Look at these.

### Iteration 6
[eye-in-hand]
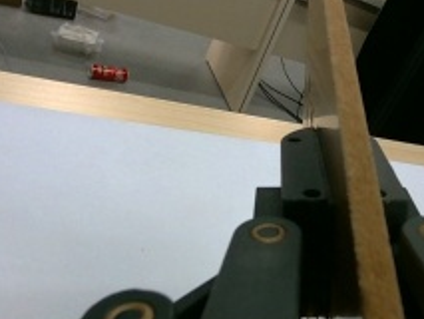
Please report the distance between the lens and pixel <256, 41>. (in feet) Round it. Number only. 6
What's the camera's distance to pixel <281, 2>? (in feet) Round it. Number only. 6

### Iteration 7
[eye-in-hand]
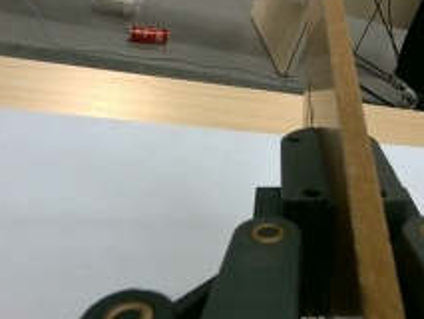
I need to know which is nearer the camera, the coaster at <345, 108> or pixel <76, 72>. coaster at <345, 108>

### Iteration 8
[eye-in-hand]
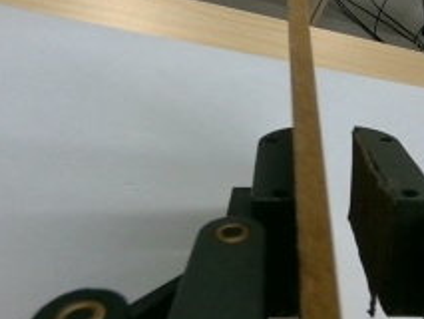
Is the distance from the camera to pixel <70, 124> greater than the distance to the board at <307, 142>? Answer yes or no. Yes
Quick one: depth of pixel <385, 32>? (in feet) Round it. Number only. 6
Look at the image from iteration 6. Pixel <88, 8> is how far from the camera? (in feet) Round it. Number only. 8
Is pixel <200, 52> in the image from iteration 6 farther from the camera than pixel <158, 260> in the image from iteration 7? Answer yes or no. Yes

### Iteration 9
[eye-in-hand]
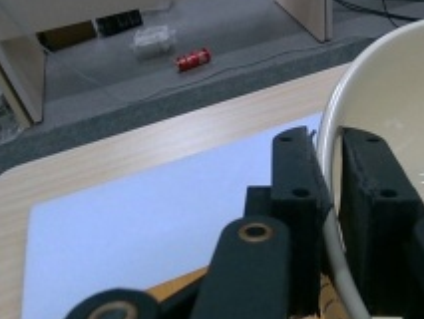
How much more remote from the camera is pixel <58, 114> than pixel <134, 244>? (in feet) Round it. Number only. 5

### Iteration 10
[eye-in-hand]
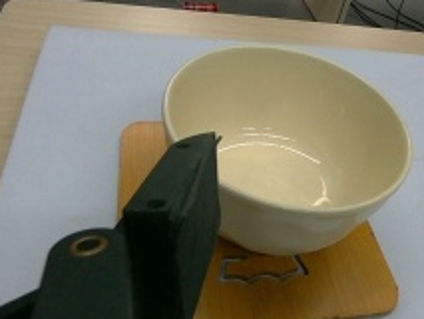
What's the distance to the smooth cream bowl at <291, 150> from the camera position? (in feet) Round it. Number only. 1

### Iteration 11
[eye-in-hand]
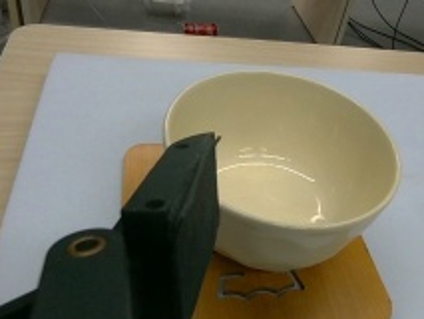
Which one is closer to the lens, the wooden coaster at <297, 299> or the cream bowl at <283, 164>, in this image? wooden coaster
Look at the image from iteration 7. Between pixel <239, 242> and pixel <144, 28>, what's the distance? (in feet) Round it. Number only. 6
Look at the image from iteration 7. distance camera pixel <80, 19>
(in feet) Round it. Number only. 6
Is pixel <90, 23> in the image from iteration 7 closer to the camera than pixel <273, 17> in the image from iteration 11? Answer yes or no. Yes
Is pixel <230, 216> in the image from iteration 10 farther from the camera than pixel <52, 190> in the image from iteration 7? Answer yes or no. No
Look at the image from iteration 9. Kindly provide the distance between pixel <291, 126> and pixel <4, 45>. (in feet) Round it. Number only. 5
